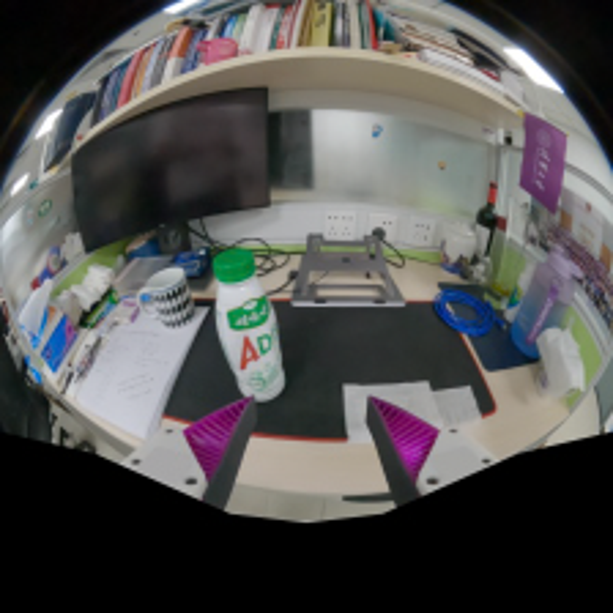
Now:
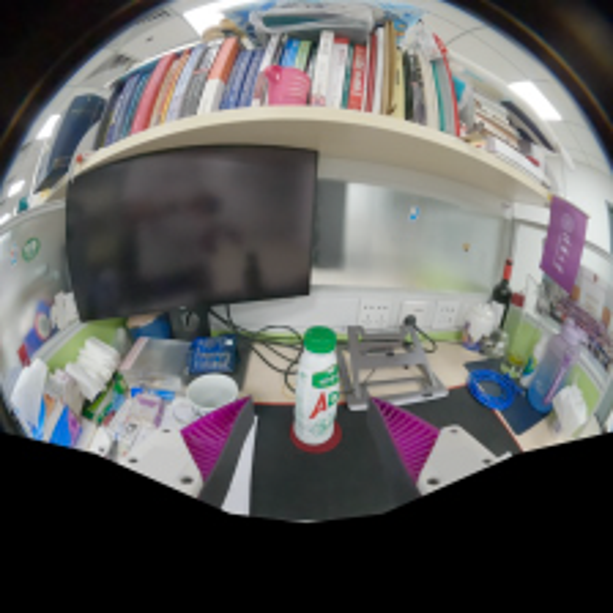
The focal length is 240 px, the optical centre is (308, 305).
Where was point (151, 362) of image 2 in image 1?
[139, 275]
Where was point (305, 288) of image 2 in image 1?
[265, 202]
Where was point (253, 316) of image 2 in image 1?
[228, 231]
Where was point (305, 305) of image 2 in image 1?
[271, 217]
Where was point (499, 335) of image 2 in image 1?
[479, 258]
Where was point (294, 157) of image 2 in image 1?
[244, 96]
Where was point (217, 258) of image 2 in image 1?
[186, 183]
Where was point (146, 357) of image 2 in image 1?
[135, 271]
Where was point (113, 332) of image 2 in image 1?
[114, 259]
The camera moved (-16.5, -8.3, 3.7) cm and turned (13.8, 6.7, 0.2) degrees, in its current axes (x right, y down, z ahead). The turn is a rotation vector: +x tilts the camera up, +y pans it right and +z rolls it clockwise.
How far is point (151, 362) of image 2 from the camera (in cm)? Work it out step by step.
In image 1: (139, 275)
Lens distortion: too large to triangulate
Depth by eye: about 41.3 cm
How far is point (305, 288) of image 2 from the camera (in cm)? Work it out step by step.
In image 1: (265, 202)
Lens distortion: too large to triangulate
Depth by eye: about 54.1 cm
